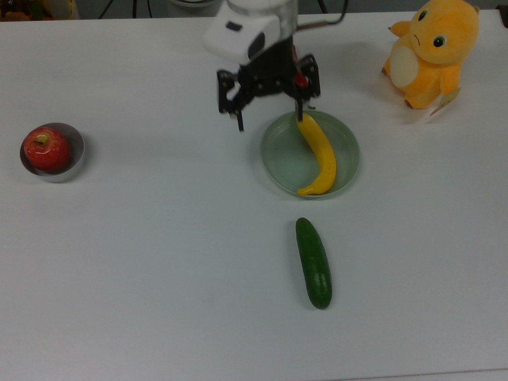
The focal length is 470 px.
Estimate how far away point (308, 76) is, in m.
0.674
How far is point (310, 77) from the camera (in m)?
0.668
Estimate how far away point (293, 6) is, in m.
0.561
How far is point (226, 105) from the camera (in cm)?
68.7
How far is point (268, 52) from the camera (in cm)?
59.9
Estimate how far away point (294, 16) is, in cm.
57.4
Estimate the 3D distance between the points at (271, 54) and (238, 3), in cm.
7.7
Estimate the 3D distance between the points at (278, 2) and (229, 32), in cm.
6.5
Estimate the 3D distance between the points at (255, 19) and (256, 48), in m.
0.033
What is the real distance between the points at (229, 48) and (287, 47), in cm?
9.5
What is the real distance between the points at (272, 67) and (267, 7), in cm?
8.9
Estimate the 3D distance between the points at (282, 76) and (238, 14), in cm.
12.9
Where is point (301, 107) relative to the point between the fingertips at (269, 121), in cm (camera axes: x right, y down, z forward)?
4.7, -1.8, -2.4
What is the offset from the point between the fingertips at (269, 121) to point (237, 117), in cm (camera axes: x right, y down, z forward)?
-5.0, -0.3, -2.5
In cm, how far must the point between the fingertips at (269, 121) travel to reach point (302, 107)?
5.7
